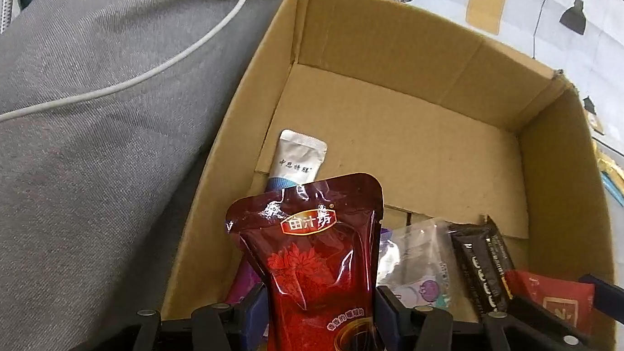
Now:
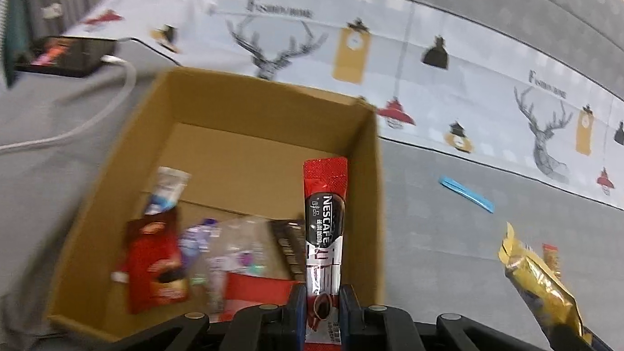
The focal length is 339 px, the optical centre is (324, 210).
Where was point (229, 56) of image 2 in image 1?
out of view
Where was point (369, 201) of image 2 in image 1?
[581, 211]
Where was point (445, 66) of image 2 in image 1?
[582, 32]
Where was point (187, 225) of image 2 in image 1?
hidden
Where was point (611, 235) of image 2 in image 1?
out of view
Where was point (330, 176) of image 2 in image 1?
moved
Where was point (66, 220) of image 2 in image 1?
[137, 251]
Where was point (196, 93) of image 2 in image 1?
[331, 22]
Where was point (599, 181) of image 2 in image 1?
out of view
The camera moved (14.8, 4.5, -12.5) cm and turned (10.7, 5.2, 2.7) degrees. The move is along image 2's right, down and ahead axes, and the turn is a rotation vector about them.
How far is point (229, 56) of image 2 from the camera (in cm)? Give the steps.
Same point in image 1: out of view, so can't triangulate
Depth by eye ≈ 58.8 cm
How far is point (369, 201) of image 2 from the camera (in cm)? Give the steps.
Same point in image 1: (581, 211)
Lens distortion: too large to triangulate
Depth by eye ≈ 36.7 cm
